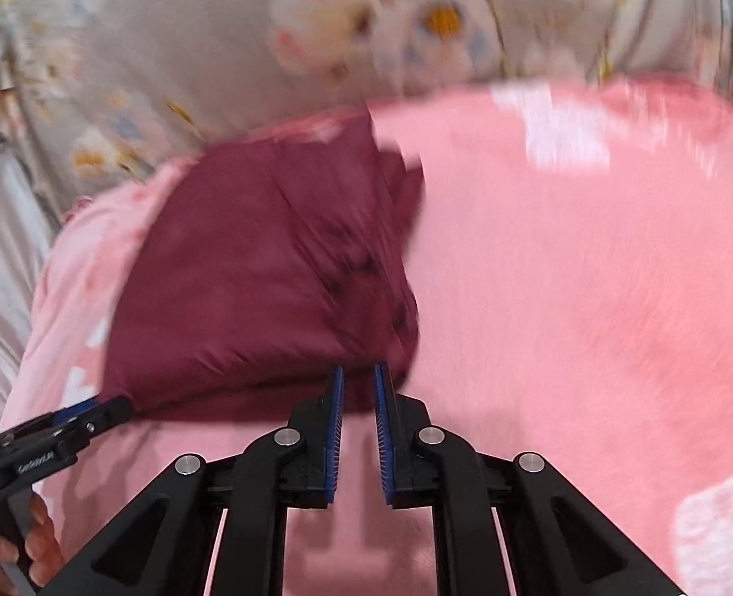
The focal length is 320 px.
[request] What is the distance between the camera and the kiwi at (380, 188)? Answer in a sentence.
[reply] This photo doesn't show any kiwi.
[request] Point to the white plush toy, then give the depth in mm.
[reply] I can't spot any white plush toy.
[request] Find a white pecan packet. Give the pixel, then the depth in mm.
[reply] This photo doesn't show any white pecan packet.
